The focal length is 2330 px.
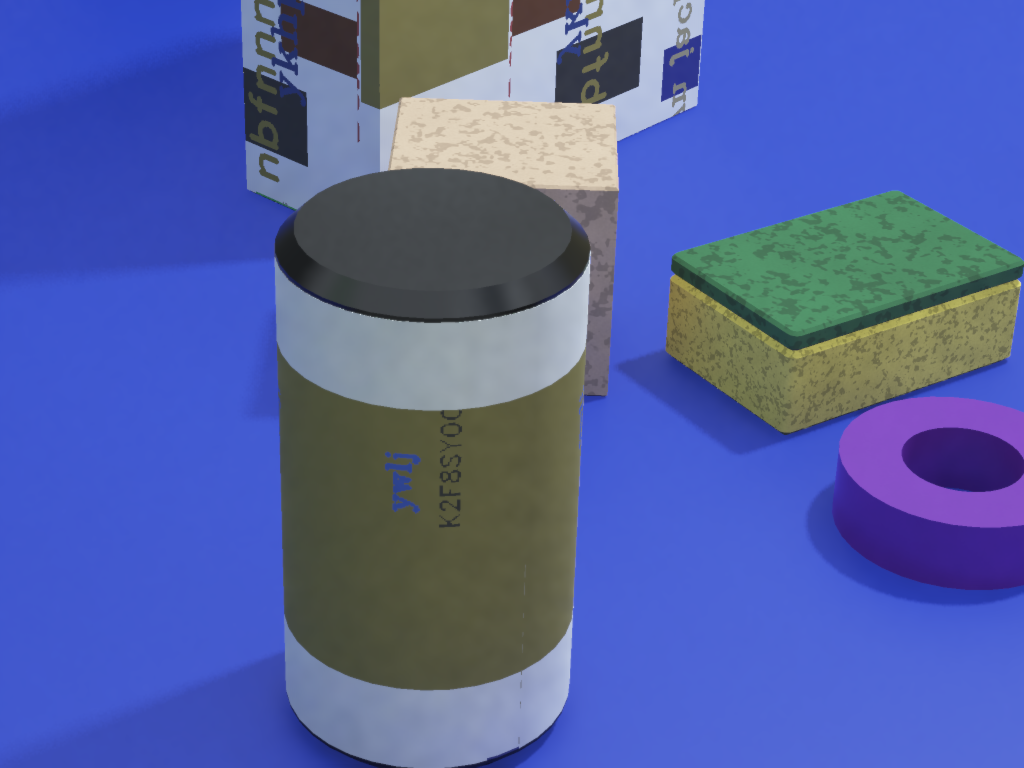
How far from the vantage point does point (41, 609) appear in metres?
0.571

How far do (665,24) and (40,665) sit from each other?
369 mm

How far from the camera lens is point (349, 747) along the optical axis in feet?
1.697

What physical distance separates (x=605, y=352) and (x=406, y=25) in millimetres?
130

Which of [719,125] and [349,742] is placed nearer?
[349,742]

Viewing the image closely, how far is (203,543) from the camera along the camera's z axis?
598 millimetres

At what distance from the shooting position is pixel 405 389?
467 millimetres

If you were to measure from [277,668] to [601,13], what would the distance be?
0.316 meters

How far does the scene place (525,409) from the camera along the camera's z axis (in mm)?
476

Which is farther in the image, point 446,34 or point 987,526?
point 446,34

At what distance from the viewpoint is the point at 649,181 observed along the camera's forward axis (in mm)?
795

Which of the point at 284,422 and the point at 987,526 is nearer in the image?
the point at 284,422

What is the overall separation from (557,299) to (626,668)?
12.3 centimetres

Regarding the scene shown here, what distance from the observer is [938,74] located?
886mm

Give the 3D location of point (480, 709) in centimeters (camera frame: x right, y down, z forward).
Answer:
(-0.7, 7.1, 50.9)

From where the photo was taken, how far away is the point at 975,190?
796 millimetres

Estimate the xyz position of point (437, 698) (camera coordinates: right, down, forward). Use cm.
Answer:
(-1.6, 6.8, 50.5)
